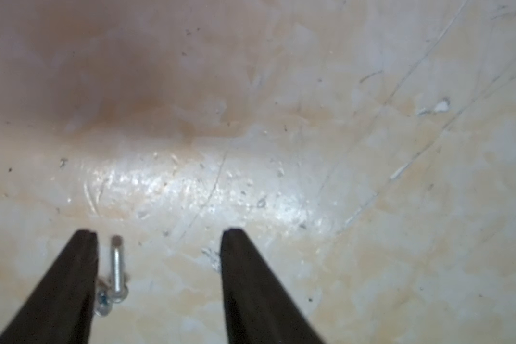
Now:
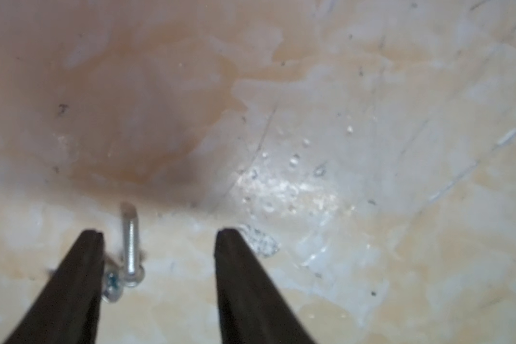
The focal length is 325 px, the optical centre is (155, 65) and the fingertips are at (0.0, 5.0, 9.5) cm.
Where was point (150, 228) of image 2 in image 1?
[133, 254]
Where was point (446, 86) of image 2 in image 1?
[348, 137]
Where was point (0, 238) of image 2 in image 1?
[12, 268]
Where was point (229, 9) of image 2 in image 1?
[187, 86]
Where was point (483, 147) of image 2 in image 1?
[380, 181]
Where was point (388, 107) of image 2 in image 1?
[308, 154]
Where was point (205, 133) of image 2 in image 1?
[173, 178]
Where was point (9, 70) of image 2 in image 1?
[22, 134]
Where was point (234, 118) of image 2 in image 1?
[195, 165]
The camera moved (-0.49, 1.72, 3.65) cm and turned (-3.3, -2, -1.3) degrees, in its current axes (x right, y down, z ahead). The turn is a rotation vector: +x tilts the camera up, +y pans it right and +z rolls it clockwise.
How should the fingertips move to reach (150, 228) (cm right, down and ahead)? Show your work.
Same point in image 1: (133, 254)
Lens distortion: small
Without the rotation = (133, 254) rotated by (3.3, 2, 1.3) degrees = (141, 229)
Disparity in x = 141 - 150 = -9 px, too small to triangulate
Depth by eye ≈ 11.9 cm
Right of the camera ≈ -0.2 cm
Down from the camera ≈ 5.6 cm
From the fingertips = (right, down, depth) - fingertips = (-0.2, 5.6, 11.9) - (0.0, 5.0, 9.5) = (-0.2, 0.6, 2.4) cm
Between the fingers? no
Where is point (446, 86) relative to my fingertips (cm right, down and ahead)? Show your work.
Same point in image 1: (348, 137)
Lens distortion: small
Without the rotation = (348, 137) rotated by (3.3, 2, 1.3) degrees = (360, 123)
Disparity in x = 360 - 446 = -86 px
Pixels from centre = 360 - 155 = 205 px
Depth = (focal length · move right - pixels from centre · move ahead) / disparity = (325 · (-0.49) - 205 · 3.65) / (-86) = (-159.25 - 748.25) / (-86) = -907.5 / (-86) = 10.6 cm
Right of the camera = (x - centre x) · depth / focal length = (446 - 155) · 10.6 / 325 = 9.5 cm
Down from the camera = (y - centre y) · depth / focal length = (86 - 65) · 10.6 / 325 = 0.7 cm
From the fingertips = (right, down, depth) - fingertips = (9.5, 0.7, 10.6) - (0.0, 5.0, 9.5) = (9.5, -4.3, 1.1) cm
Between the fingers? no
